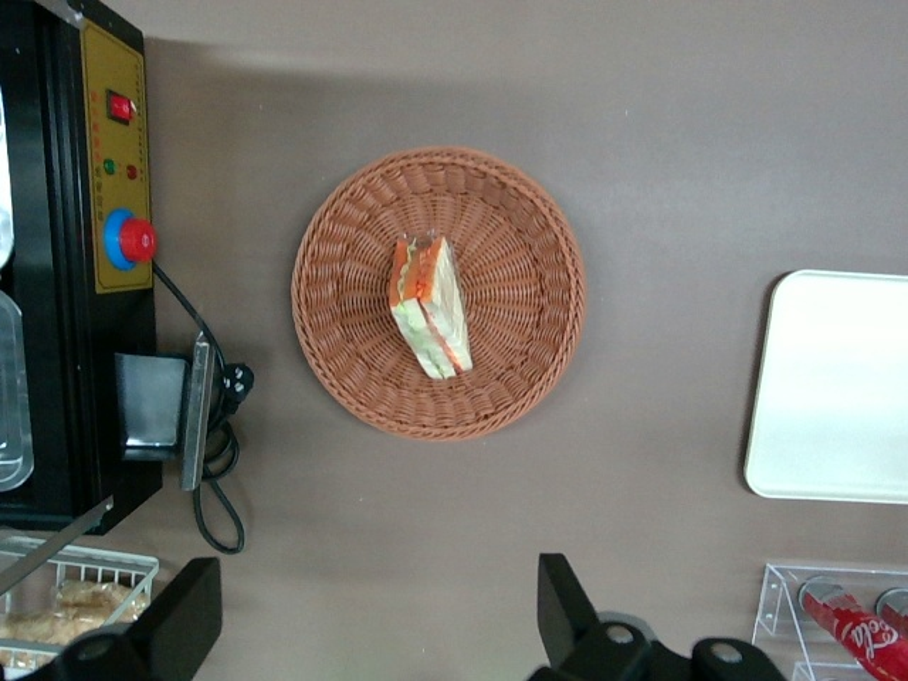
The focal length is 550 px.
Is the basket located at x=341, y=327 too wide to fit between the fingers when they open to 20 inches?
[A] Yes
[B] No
[B] No
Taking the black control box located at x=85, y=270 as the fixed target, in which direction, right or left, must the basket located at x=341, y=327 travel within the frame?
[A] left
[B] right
[A] left
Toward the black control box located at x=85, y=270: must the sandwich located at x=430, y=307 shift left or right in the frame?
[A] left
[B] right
[A] left
